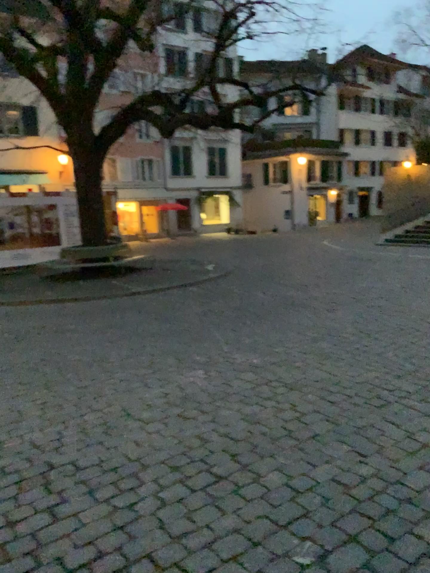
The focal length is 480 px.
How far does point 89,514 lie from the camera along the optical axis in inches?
88.9

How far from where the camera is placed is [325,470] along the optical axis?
2516mm

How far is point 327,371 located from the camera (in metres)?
4.08

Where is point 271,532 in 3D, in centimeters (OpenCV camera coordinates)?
(25, 109, 206)

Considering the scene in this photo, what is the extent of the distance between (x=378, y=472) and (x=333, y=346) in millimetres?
2378

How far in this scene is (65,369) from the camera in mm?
4586

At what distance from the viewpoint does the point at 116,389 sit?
12.9 feet

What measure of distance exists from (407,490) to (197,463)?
108cm

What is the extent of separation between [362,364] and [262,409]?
1.30 metres

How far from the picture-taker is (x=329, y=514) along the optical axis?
215cm

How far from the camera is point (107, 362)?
4.74 meters

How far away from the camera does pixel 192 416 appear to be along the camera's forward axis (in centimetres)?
330

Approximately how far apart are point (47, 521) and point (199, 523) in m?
0.72

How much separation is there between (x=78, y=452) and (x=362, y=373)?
2.34 metres

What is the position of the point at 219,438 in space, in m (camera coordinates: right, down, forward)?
(0.03, 0.97, 2.94)

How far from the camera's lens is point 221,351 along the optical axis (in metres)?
4.93

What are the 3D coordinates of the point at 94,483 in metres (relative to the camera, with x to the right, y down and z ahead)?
(-0.63, 1.07, 2.52)
